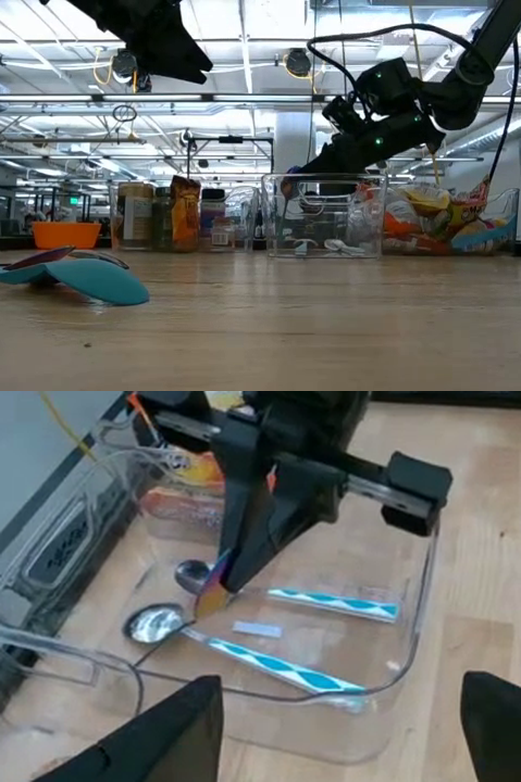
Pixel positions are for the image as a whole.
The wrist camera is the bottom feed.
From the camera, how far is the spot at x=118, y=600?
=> Around 464 mm.
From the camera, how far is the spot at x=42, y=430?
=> Around 2375 mm.
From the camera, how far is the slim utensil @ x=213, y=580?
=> Around 303 mm.
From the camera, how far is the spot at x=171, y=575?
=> Around 474 mm.
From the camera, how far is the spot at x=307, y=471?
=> Around 285 mm.
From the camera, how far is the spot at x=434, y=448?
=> Around 531 mm.
